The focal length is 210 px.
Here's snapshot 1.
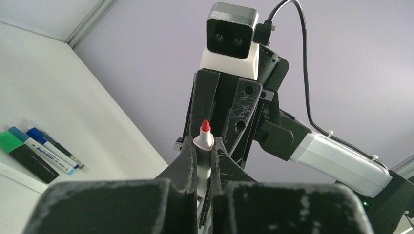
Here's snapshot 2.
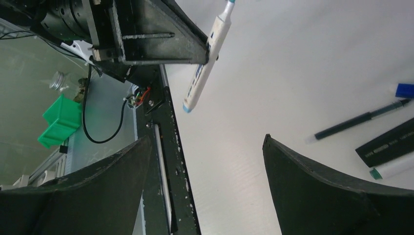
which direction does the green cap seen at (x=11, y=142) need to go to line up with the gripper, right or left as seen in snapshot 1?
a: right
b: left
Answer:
a
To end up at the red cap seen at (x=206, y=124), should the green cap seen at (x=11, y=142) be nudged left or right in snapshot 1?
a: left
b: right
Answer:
b
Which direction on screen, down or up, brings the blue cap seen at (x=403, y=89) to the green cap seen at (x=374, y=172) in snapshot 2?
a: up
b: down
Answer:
b
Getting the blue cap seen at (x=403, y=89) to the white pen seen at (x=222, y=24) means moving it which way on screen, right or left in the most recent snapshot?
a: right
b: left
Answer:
b
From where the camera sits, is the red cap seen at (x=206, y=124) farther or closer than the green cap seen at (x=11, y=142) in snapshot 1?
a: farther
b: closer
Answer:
b
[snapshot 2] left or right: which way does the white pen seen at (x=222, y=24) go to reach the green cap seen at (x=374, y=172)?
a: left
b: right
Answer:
b
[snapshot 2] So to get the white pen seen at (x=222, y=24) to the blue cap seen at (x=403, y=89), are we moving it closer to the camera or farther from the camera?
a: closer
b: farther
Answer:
b
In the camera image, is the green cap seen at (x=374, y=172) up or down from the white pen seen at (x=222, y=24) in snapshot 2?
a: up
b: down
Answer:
b
